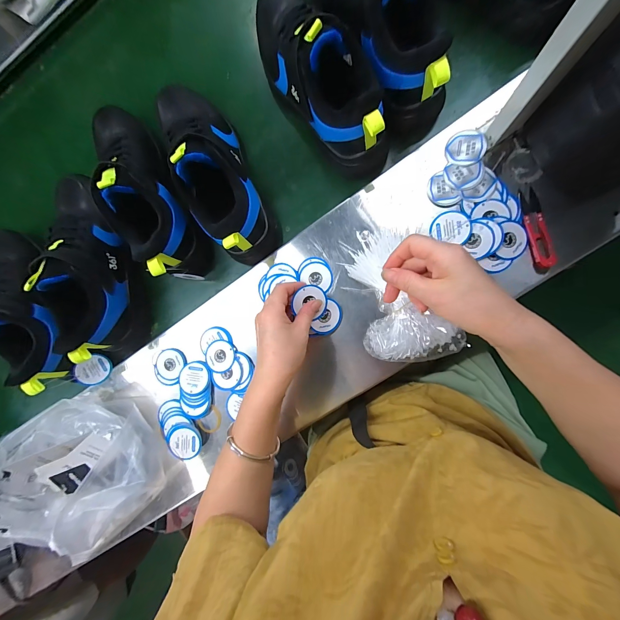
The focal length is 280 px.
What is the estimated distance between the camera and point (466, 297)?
24.1cm

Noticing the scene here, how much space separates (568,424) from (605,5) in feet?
1.098

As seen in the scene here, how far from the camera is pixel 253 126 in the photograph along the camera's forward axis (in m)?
0.444

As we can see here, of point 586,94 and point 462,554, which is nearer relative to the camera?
point 462,554

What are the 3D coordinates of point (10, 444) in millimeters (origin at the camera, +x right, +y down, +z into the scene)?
(-411, 185, 388)

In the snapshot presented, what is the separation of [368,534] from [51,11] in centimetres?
87.2

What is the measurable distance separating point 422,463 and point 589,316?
1356mm

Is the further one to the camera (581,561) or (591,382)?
(591,382)

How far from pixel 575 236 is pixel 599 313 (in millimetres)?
1083

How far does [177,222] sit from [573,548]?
505 mm

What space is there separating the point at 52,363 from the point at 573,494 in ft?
2.050

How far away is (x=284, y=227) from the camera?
44.7cm

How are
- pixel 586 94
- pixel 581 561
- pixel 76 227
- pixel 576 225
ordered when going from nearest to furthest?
pixel 581 561 < pixel 586 94 < pixel 576 225 < pixel 76 227

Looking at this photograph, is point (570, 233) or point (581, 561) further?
point (570, 233)

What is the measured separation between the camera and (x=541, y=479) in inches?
9.27

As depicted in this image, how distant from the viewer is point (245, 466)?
1.059 feet

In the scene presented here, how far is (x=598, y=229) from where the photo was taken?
14.21 inches

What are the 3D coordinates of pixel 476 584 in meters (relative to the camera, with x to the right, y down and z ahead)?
(0.104, 0.172, 0.177)

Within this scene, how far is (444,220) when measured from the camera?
0.375 m

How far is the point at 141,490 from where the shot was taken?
398mm

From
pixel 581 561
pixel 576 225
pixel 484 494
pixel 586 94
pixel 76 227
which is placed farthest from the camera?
pixel 76 227

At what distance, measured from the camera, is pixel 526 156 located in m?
0.366

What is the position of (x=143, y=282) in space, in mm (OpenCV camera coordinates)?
(-272, -45, 462)
